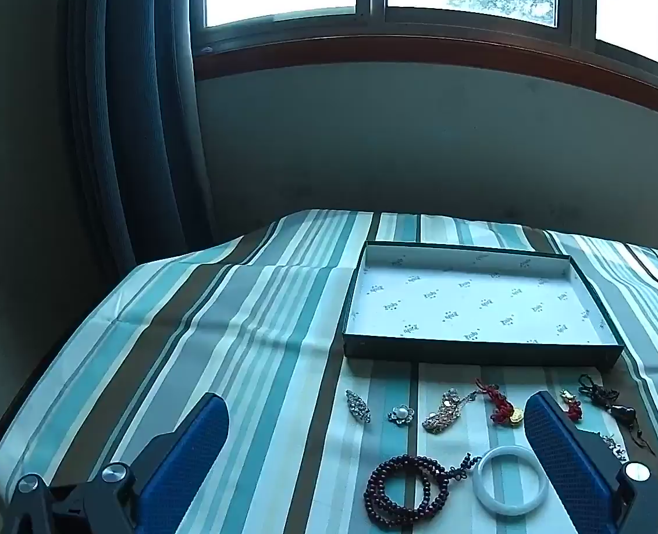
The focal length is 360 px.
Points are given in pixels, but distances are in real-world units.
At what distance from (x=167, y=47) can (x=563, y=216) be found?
117.7cm

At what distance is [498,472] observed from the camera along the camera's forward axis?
24.4cm

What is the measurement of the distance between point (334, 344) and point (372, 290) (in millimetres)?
113

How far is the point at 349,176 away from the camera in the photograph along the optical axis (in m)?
0.959

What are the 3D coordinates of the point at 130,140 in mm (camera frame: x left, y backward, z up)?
(493, -741, 315)

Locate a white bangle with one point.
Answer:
[511, 479]

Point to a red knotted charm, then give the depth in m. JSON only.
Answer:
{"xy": [500, 407], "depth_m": 0.298}

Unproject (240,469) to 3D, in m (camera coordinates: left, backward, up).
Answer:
(0.084, -0.274, -0.175)

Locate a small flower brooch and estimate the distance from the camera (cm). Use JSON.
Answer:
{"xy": [400, 415], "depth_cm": 30.6}

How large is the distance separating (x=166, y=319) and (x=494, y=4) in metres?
1.109

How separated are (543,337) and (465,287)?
135 millimetres

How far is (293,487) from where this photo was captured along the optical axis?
0.842ft

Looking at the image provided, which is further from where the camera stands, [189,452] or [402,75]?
[402,75]

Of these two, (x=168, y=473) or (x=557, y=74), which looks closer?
(x=168, y=473)

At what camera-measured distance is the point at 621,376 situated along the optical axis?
0.300m

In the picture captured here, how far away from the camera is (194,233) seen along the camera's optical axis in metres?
0.989

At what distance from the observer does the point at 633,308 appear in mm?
398

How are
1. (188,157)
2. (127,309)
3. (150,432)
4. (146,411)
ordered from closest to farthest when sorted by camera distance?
1. (150,432)
2. (146,411)
3. (127,309)
4. (188,157)

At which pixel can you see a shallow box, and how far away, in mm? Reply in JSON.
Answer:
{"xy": [479, 355], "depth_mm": 344}

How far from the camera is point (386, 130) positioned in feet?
2.862

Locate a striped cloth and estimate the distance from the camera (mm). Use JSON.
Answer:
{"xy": [273, 502], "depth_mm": 244}

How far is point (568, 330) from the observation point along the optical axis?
37.9 centimetres

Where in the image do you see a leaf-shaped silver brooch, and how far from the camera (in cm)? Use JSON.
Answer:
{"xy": [358, 405], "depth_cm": 31.8}
